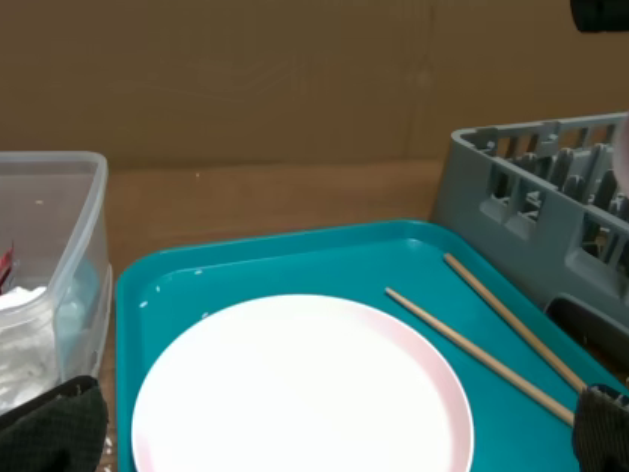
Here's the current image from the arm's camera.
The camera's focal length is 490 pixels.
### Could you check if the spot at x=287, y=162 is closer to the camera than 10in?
Nope

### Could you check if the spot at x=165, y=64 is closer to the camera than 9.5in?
Nope

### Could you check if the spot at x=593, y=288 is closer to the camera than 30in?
Yep

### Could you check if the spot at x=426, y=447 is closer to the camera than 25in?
Yep

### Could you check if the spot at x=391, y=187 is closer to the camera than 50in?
Yep

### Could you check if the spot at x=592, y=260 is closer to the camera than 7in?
Nope

